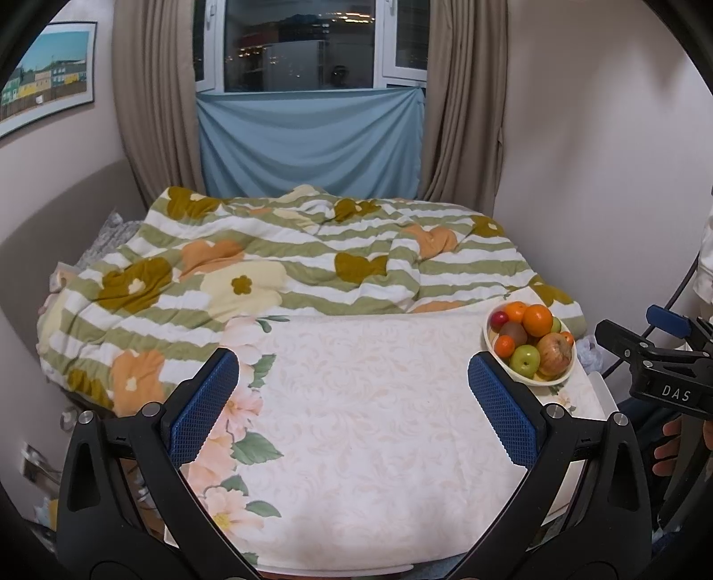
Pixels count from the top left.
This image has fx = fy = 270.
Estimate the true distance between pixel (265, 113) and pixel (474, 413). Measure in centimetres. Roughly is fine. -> The distance is about 159 centimetres.
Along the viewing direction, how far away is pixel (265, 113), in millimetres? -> Looks like 1281 millimetres.
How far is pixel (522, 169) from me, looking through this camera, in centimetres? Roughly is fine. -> I'd say 111 centimetres.
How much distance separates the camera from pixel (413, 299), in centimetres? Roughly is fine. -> Depth: 78 centimetres.
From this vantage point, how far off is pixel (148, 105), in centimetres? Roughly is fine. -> Around 93 centimetres.
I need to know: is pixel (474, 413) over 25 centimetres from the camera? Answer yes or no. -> yes
